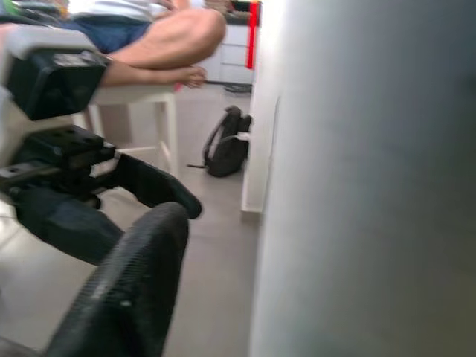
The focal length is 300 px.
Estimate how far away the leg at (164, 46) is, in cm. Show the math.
Actual size ≈ 32.5 cm
Edge pixels: (128, 64), (224, 19)
Apparent size = √((224 - 128)² + (64 - 19)²) = 106 px
Depth = focal length × actual size / apparent size = 300 × 32.5 / 106 = 92.0 cm
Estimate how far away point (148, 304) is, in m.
0.068
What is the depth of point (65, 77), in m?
0.181
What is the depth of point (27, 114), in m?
0.180
